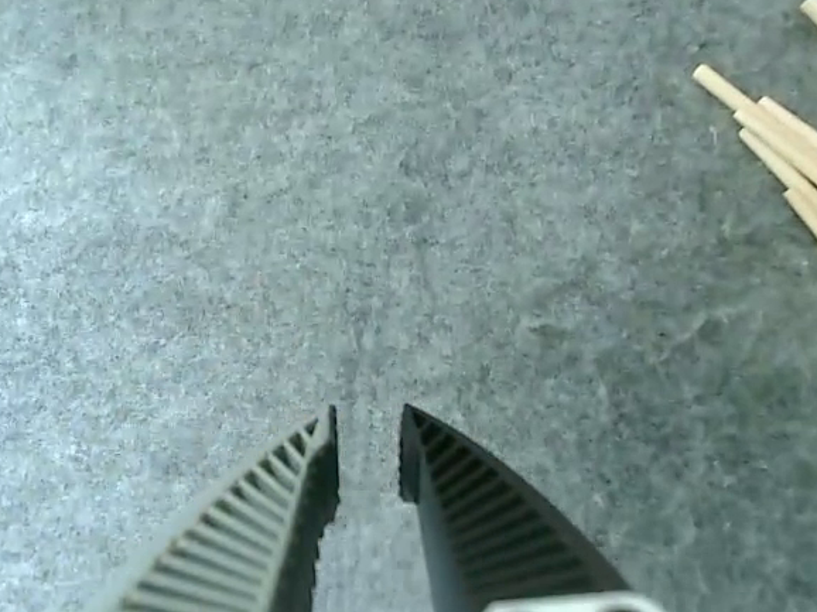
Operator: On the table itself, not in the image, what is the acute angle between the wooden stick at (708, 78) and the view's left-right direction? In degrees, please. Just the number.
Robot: 52
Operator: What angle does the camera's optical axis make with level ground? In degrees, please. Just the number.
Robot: 73
